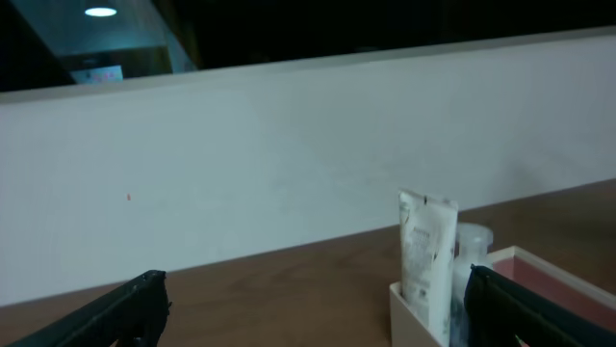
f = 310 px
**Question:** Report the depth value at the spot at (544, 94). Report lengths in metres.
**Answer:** ~0.700 metres

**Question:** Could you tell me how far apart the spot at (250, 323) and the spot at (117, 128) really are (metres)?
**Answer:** ~0.396 metres

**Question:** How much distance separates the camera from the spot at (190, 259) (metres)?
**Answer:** ~0.629 metres

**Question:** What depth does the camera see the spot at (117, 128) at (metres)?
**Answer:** ~0.540 metres

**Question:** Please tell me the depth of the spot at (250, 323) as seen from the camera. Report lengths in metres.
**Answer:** ~0.462 metres

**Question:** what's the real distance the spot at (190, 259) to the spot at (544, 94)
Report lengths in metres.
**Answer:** ~0.852 metres

